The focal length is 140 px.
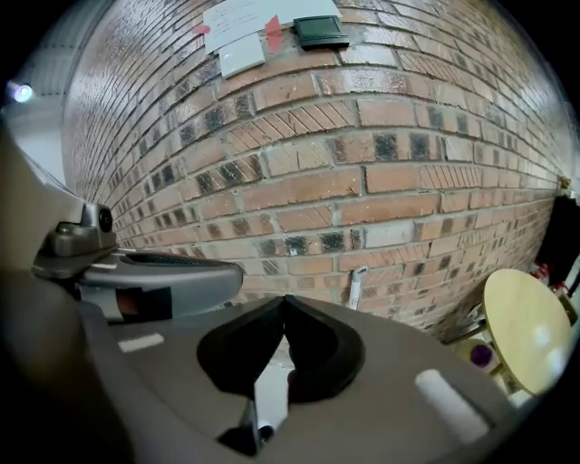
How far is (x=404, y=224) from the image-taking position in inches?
9.61

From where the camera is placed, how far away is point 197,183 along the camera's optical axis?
275 mm

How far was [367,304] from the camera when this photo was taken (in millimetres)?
359

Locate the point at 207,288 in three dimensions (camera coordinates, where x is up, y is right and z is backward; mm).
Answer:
(-39, -55, -79)

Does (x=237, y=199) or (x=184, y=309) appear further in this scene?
(x=237, y=199)

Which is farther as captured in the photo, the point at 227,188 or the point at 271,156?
the point at 227,188

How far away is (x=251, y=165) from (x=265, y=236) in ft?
0.50

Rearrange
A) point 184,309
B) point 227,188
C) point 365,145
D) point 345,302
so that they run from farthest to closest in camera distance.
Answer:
point 345,302, point 227,188, point 365,145, point 184,309

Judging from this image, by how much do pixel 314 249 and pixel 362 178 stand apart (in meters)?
0.18

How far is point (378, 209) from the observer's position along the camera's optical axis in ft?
0.80

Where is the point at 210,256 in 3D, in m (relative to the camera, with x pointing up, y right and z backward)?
(-0.076, -0.231, -0.365)

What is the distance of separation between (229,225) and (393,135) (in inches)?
15.23

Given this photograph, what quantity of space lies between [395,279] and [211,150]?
547mm

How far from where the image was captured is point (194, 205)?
0.30 meters

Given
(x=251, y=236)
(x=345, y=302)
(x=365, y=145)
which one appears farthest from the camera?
(x=345, y=302)

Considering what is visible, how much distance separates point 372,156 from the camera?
0.672ft

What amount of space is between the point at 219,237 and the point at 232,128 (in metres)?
0.26

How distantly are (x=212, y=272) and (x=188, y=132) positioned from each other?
0.33 metres

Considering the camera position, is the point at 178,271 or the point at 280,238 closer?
the point at 178,271

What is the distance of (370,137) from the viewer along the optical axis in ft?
0.63

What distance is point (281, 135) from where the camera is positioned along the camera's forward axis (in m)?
0.21

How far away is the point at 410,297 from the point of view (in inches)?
12.96

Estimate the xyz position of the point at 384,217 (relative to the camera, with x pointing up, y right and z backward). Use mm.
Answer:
(25, 194, -247)
